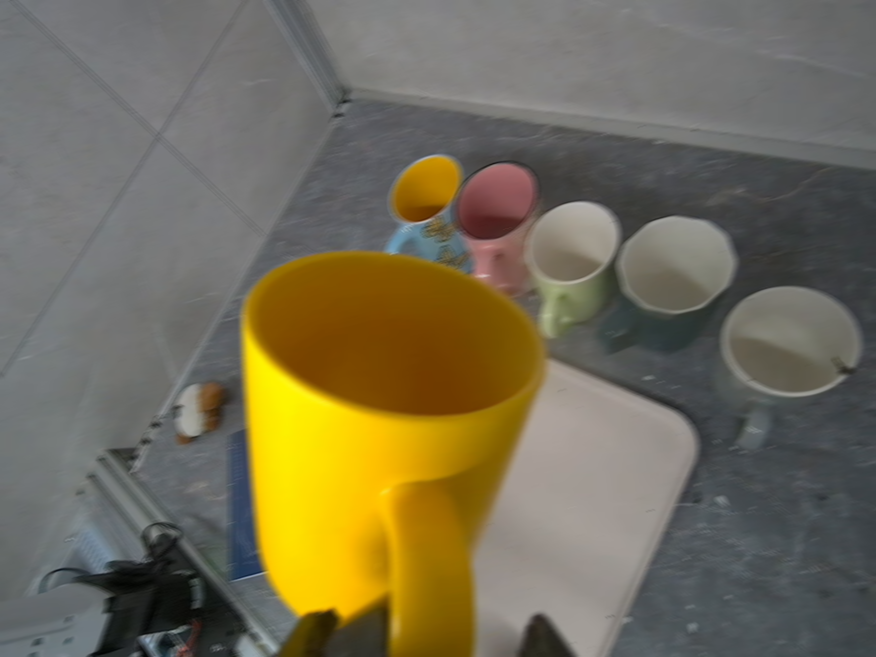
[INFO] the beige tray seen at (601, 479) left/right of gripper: Right
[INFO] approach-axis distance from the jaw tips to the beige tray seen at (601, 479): 28.5cm
